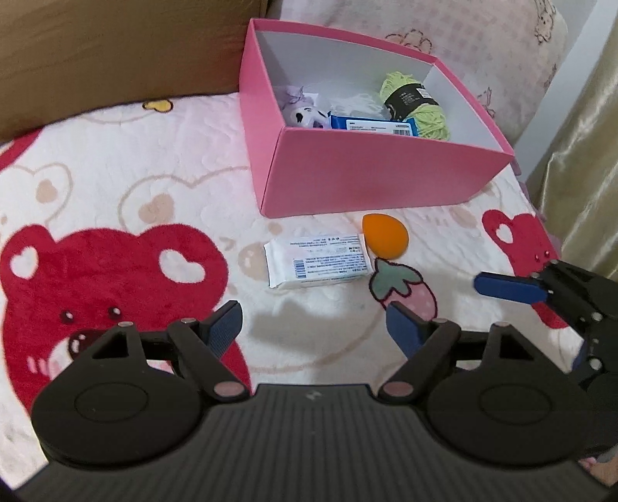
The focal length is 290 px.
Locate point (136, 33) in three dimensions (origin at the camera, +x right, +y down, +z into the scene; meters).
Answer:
(-0.184, -0.215, 0.202)

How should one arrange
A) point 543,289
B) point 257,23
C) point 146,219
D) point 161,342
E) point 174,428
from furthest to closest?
point 257,23
point 146,219
point 543,289
point 161,342
point 174,428

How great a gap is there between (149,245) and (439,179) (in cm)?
28.3

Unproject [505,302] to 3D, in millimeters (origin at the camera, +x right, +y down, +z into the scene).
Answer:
(238, 79, 289)

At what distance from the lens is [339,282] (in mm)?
249

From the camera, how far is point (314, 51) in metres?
0.31

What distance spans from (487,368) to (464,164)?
0.25 m

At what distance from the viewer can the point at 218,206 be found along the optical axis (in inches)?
9.96

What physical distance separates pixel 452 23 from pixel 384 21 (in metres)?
0.12

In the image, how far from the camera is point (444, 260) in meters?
0.30

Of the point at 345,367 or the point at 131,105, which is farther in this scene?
the point at 131,105

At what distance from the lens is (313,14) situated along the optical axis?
275 millimetres

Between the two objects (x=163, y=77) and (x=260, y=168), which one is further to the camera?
(x=163, y=77)

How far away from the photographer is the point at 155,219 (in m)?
0.23

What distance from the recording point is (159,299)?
19.8cm

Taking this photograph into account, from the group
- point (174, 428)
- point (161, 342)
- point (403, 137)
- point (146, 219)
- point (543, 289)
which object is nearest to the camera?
point (174, 428)

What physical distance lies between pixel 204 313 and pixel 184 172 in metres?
0.14

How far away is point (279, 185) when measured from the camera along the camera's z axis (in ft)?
0.72

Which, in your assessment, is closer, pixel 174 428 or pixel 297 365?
pixel 174 428

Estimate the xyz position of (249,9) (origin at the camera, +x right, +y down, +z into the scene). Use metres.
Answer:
(-0.070, -0.257, 0.242)

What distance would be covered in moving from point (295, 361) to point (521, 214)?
0.42 meters

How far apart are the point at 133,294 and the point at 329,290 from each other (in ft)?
0.54

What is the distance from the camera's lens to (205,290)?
0.21 metres
